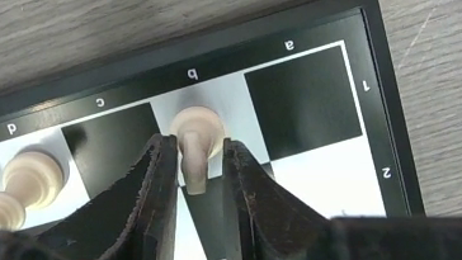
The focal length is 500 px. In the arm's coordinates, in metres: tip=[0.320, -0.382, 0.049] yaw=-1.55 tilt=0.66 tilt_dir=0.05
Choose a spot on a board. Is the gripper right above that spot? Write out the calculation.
Board: at (300, 85)
Going straight down, the gripper lands at: (198, 152)
Gap right in the picture ≈ 0.032 m
Gap up in the picture ≈ 0.017 m
Picture right, in the arm's axes = (cos(yaw), sin(yaw)) = (cos(-1.55), sin(-1.55)) = (0.021, -1.000)
Picture up, in the arm's axes = (-sin(yaw), cos(yaw)) = (1.000, 0.021)
Move = gap right * picture right + gap up * picture up = 0.032 * (0.021, -1.000) + 0.017 * (1.000, 0.021) = (0.018, -0.032) m
Goal = tip + move = (0.320, -0.382) + (0.018, -0.032) = (0.338, -0.414) m
Distance to move = sqrt(0.018^2 + (-0.032)^2) = 0.037 m
Lined up (within 0.02 m)? 0.037 >= 0.02, so no
